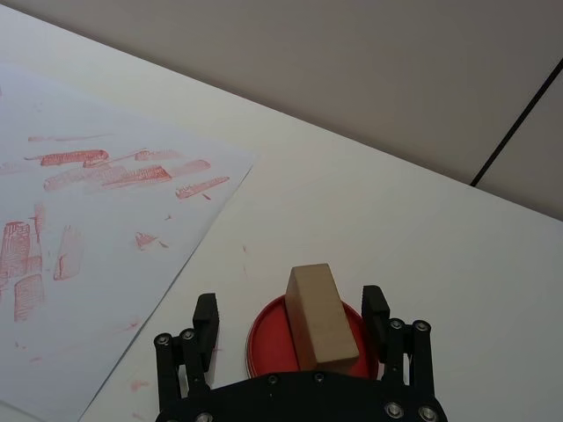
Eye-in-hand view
[INFO] the small tan wooden stamp block camera range: 15.6 centimetres
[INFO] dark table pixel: dark table not visible
